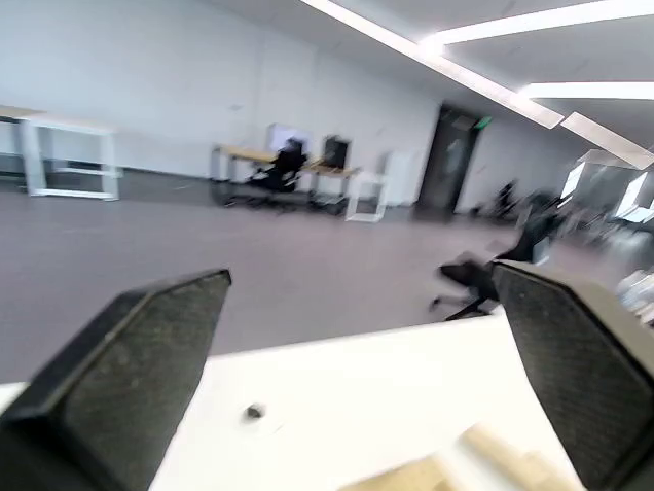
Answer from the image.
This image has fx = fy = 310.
Which one is closer to the lens, pixel (182,324) or pixel (63,355), in this image?
Pixel (63,355)
Could you estimate how far pixel (546,409) is from the camera?
68 mm
For this image, determine the depth of pixel (527,282).
78 mm
What is the depth value of pixel (604,307)?
59 mm
Give the depth of pixel (584,331) relative to the camera.
58 mm
How far back from the lens is pixel (178,316)?
68 mm
How far does pixel (584,331) sit from pixel (527,282)?
21 mm
